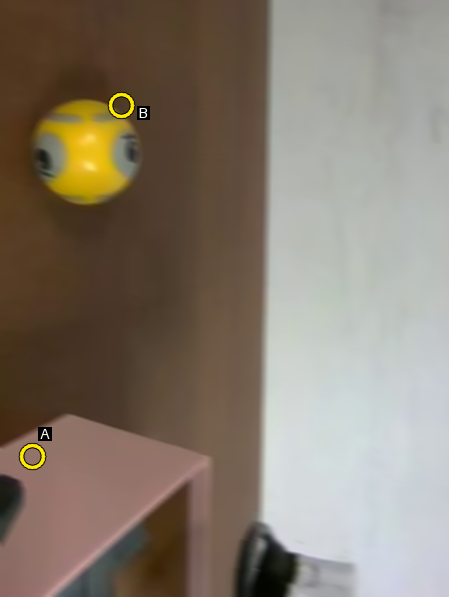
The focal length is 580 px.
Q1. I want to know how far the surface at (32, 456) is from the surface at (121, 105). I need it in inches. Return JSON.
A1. {"value_in": 8.9}

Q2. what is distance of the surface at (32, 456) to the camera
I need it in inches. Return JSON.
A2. {"value_in": 12.9}

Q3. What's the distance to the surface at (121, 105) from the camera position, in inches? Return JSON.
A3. {"value_in": 15.0}

